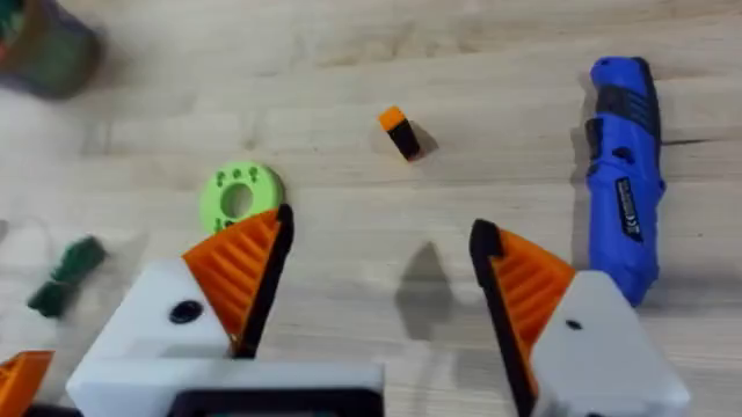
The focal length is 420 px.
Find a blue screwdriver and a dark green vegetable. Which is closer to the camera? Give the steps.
Blue screwdriver: at (622, 198), depth ≈ 31.9 cm
Dark green vegetable: at (67, 276), depth ≈ 46.8 cm
Compare the depths: 31.9 < 46.8
Closer to the camera: blue screwdriver
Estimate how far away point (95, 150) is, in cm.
52.3
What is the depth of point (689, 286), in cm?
33.2
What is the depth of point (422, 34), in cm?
44.0
